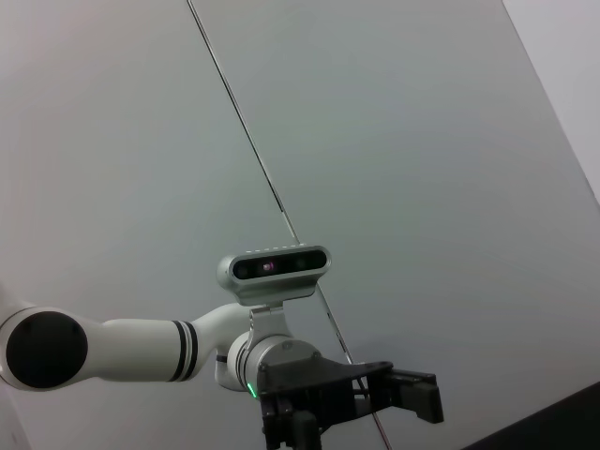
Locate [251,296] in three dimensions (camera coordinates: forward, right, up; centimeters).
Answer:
(47.4, -4.6, -5.9)

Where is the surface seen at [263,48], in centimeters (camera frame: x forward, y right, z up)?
(74.5, -5.5, 23.3)

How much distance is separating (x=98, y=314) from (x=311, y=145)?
13.22 inches

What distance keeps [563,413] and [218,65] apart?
0.606 metres

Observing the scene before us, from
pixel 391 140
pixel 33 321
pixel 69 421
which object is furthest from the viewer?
pixel 391 140

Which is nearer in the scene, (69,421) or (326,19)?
(69,421)

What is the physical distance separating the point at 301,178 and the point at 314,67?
0.150 m

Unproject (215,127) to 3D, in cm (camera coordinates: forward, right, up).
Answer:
(72.5, -11.6, 12.7)

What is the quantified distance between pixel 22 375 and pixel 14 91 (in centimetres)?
43.3

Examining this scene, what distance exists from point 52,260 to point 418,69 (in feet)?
1.737

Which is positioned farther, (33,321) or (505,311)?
(505,311)

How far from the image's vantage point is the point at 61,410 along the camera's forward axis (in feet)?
2.170

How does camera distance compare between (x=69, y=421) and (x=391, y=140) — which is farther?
(x=391, y=140)

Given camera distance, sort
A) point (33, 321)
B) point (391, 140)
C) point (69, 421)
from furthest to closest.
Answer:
point (391, 140) → point (69, 421) → point (33, 321)

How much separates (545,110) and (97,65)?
0.610m

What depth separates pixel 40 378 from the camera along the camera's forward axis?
1.365ft

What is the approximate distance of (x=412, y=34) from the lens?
0.778 meters

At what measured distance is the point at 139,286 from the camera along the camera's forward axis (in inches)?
27.30

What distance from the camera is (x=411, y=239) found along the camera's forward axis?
0.742 meters

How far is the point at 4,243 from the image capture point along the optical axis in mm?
686

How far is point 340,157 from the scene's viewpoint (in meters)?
0.743

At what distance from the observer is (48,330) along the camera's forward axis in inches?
16.64

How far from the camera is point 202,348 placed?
0.508m
